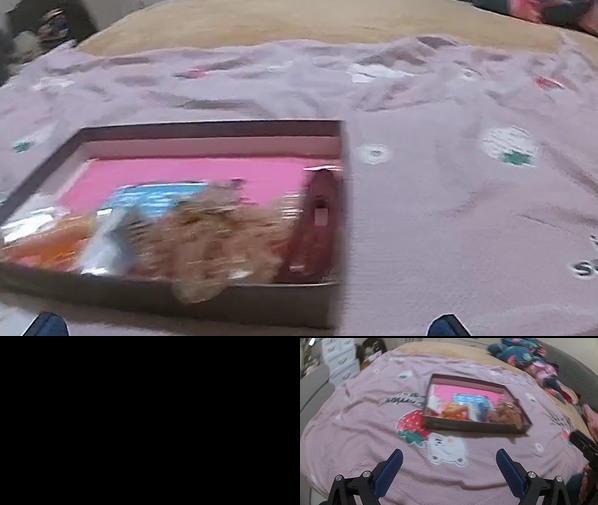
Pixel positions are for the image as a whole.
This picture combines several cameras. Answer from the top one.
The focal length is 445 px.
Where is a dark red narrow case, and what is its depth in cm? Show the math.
Position in the image: (316, 233)
Endpoints: (293, 222), (339, 236)
Apparent span = √((339 − 293)² + (236 − 222)²) = 48 px
Real span ≈ 3.3 cm
Depth = focal length × real span / apparent span = 445 × 3.3 / 48 = 30.6 cm
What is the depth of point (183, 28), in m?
1.10
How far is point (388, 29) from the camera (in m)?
0.88
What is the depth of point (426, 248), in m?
0.31
